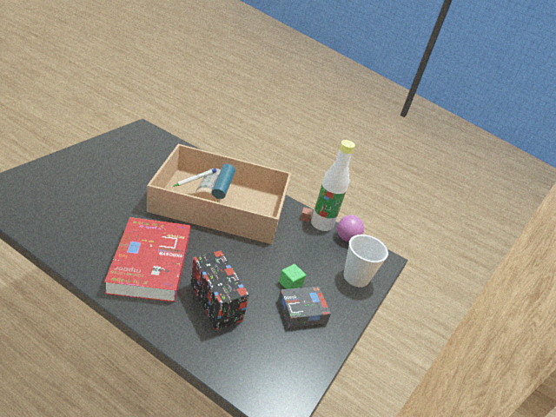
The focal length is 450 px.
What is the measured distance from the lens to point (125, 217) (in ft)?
3.331

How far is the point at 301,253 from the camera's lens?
1.033 m

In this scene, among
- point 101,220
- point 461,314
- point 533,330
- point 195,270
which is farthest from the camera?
point 461,314

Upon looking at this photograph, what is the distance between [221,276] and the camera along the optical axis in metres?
0.830

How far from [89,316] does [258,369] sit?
114.3 centimetres

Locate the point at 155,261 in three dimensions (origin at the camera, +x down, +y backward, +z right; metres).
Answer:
(0.105, -0.883, -0.239)

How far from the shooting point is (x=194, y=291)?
34.87 inches

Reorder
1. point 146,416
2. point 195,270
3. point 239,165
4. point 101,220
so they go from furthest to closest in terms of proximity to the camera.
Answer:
point 146,416
point 239,165
point 101,220
point 195,270

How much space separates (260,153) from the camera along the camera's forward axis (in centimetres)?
286.5

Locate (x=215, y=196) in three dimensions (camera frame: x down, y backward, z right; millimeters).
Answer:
(-27, -1046, -144)

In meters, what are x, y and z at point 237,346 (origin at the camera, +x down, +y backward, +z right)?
(0.246, -0.806, -0.072)

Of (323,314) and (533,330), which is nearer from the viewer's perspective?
(533,330)

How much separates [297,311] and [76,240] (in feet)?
1.572

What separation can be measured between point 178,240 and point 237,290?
0.675 feet

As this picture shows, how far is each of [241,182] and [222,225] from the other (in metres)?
0.195

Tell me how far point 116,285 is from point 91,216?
0.237 m

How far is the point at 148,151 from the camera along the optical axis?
1.242 m

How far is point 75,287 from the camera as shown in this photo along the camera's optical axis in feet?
2.763

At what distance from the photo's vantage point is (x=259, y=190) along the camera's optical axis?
1190mm

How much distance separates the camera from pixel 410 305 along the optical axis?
2057mm

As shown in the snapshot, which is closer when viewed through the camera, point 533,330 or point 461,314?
point 533,330

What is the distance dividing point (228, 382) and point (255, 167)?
56.8 centimetres

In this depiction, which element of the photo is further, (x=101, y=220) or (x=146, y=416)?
(x=146, y=416)
